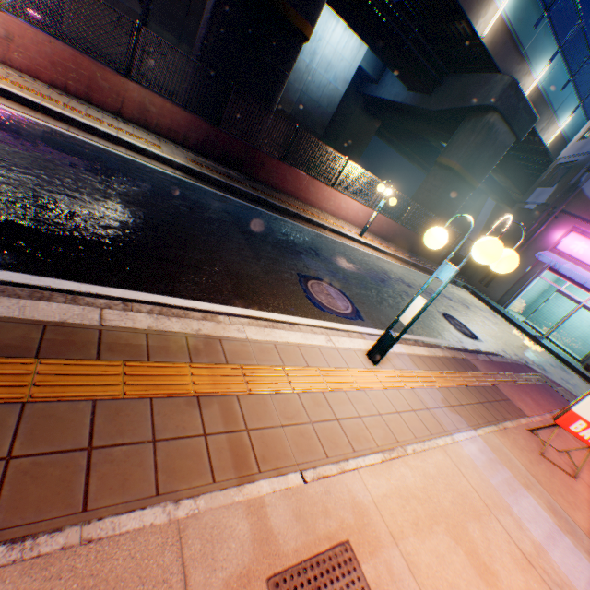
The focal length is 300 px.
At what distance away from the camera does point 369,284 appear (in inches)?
322

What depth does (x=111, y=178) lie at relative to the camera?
5363 millimetres

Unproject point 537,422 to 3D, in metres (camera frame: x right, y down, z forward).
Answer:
(4.58, 2.41, 5.56)

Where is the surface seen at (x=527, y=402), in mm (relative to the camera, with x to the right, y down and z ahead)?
(4882, 2253, 6188)

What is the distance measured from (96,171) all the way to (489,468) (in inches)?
297

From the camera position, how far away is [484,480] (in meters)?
3.33

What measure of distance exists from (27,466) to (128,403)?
22.9 inches

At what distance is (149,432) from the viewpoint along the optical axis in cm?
195

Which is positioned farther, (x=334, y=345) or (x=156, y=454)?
(x=334, y=345)

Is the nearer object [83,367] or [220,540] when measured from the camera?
[220,540]

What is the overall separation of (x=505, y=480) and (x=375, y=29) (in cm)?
1878

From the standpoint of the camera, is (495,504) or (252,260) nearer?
(495,504)

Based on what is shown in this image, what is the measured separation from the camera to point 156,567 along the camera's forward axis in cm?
146

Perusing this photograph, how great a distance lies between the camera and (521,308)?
749 inches

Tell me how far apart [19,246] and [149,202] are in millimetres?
2671

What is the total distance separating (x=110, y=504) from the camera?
156cm

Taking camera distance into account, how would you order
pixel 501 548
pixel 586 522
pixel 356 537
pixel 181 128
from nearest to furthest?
pixel 356 537
pixel 501 548
pixel 586 522
pixel 181 128

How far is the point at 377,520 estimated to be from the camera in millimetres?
2270

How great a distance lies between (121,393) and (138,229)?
3.09m

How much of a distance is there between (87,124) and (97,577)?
8.12m

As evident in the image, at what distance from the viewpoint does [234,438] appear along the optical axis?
222 centimetres

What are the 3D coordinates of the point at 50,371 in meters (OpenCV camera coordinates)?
(-1.61, 0.51, 1.94)

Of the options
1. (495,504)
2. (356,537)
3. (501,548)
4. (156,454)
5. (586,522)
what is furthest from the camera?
(586,522)
